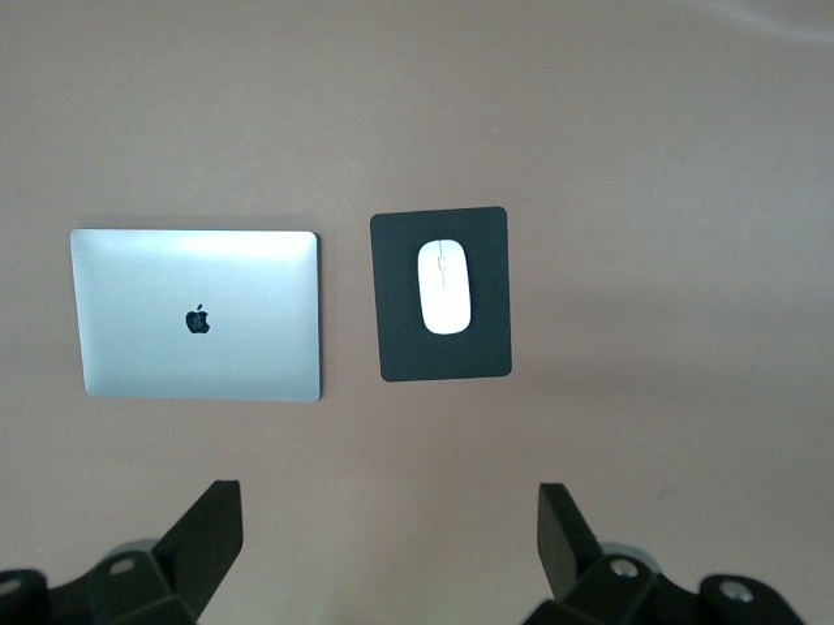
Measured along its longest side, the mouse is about 11.3 centimeters.
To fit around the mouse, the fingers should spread 5.7 centimeters.
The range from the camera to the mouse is 59.1 centimeters.
